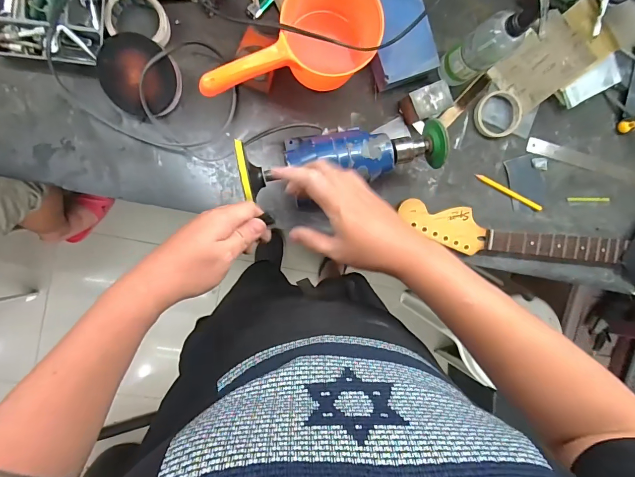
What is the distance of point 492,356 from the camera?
0.360m

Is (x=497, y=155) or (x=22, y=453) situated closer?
(x=22, y=453)

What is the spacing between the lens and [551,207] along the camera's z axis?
725 mm

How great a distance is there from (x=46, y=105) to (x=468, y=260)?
815mm

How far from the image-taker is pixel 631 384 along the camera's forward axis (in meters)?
1.212

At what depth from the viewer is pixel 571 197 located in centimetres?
73.0

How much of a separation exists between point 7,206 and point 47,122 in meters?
0.367

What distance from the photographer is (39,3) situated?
0.535m

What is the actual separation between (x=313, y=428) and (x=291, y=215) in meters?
0.456

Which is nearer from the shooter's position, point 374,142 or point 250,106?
point 374,142

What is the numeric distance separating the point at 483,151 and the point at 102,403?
0.721 meters

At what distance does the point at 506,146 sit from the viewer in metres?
0.700

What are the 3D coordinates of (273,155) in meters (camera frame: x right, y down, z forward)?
(-0.081, -0.154, 0.643)

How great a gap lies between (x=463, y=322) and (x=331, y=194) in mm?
194

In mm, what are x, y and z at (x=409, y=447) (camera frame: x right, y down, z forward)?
(58, 130, 223)

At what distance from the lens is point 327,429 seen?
23.1 centimetres

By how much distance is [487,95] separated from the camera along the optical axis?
67.1 centimetres

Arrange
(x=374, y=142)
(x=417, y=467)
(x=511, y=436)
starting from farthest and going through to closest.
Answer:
(x=374, y=142) → (x=511, y=436) → (x=417, y=467)

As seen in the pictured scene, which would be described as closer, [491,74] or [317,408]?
[317,408]

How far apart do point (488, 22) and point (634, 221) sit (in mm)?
551

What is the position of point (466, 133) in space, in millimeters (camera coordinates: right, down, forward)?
(296, -208, 683)

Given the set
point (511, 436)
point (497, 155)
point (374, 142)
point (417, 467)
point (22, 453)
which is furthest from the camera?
point (497, 155)

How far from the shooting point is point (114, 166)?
0.599 metres
